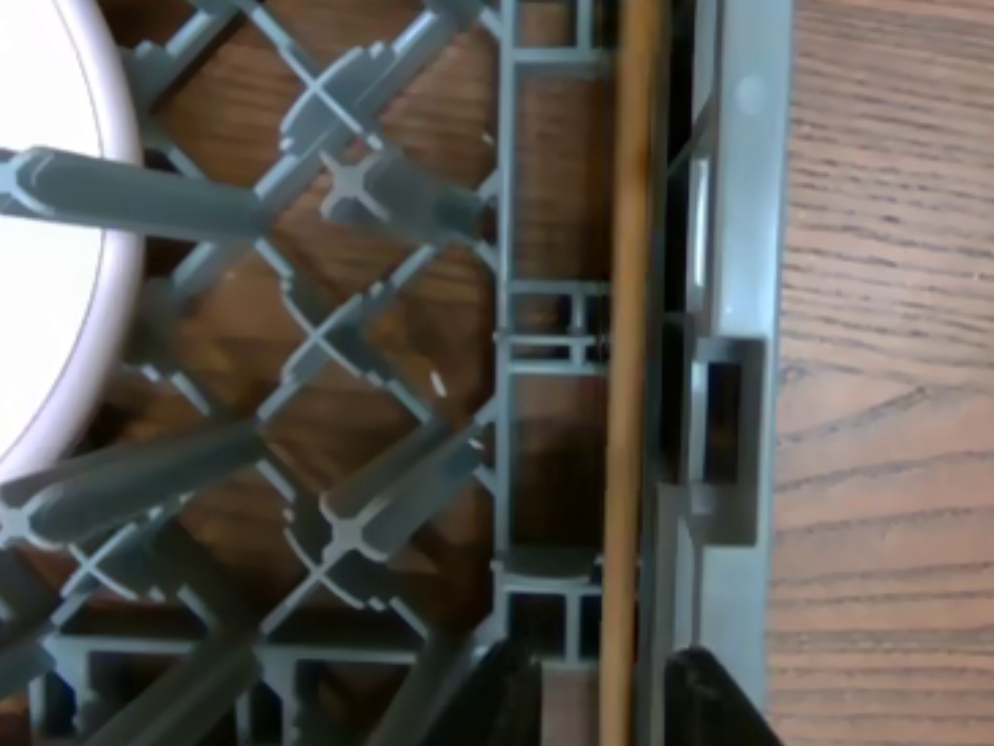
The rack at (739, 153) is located 7.0 centimeters from the end effector's fingertips.
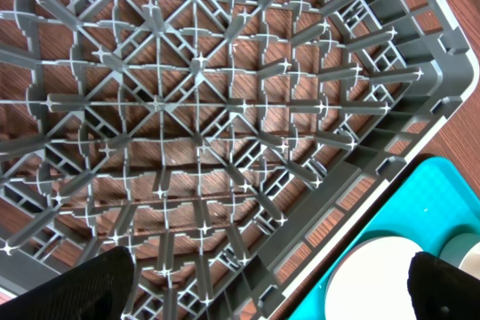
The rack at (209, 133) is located 25.6 centimeters from the end effector's fingertips.
